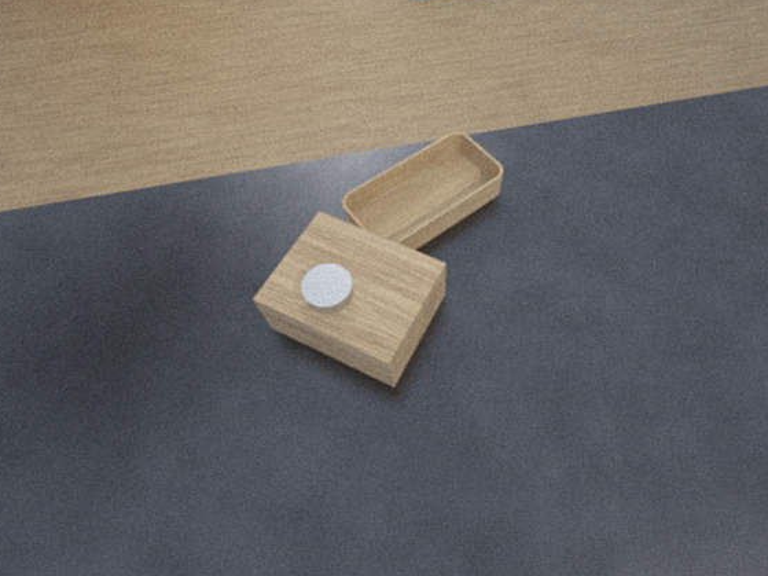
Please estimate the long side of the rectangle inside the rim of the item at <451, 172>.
About 8.0 in

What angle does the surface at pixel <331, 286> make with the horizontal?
About 0 degrees

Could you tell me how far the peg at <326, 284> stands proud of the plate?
About 0.7 in

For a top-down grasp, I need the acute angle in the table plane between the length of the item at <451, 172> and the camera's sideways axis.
About 36 degrees

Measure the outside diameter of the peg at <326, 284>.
About 2.1 in

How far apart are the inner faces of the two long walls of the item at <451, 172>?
About 3.9 in

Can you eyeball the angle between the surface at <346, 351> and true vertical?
About 1 degree

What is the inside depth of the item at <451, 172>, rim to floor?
About 1.4 in

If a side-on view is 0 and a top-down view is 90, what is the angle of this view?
About 60 degrees

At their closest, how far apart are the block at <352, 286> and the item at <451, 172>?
About 0.3 in

